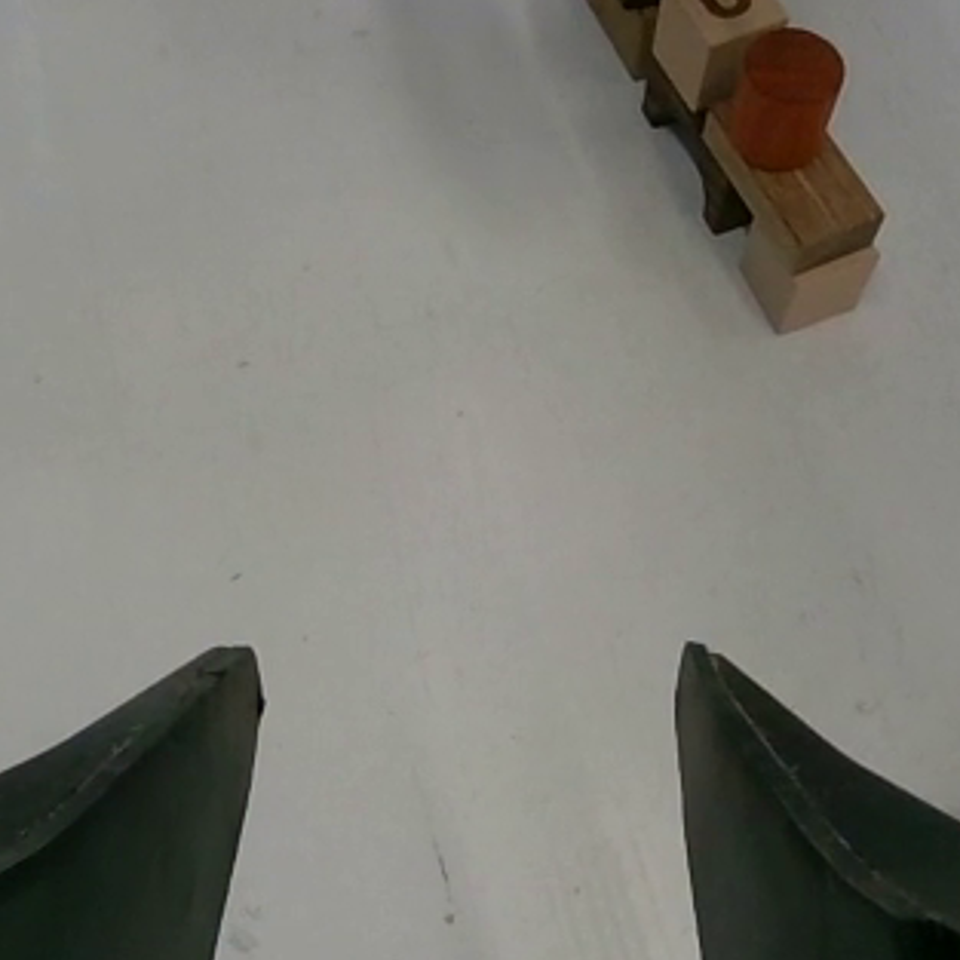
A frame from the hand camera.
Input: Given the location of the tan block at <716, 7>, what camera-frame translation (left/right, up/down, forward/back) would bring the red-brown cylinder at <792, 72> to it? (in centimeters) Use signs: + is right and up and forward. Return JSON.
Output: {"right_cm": -1.7, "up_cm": 3.1, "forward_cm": 2.8}
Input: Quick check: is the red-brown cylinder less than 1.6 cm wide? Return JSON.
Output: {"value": false}
